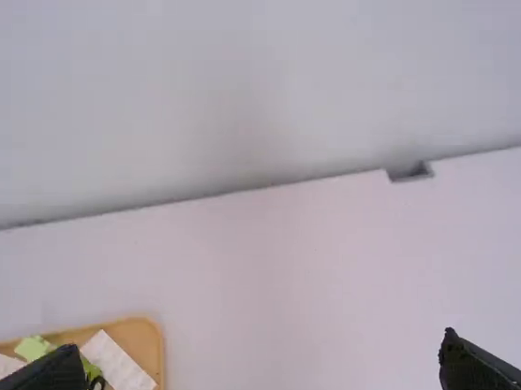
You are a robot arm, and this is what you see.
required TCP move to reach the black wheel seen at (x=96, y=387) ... left: 167 mm, down: 237 mm, forward: 191 mm
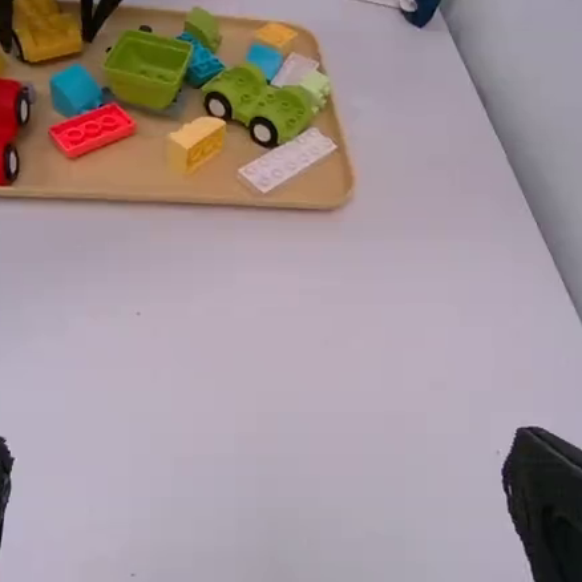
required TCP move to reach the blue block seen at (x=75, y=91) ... left: 155 mm, up: 18 mm, forward: 382 mm
